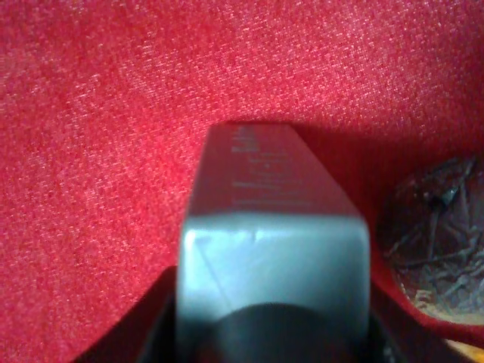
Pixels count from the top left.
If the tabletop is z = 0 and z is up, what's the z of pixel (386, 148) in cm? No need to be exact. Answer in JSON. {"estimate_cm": 0}
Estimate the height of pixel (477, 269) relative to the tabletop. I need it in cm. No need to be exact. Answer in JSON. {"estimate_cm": 6}
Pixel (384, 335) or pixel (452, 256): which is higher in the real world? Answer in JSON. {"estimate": "pixel (384, 335)"}
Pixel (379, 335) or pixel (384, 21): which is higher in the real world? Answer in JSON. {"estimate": "pixel (379, 335)"}
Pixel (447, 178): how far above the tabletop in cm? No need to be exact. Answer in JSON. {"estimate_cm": 4}
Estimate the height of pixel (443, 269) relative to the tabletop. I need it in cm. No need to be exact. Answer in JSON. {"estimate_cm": 5}
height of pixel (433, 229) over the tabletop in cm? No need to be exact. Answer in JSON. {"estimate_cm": 5}
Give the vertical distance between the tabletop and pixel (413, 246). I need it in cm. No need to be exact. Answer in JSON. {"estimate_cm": 5}
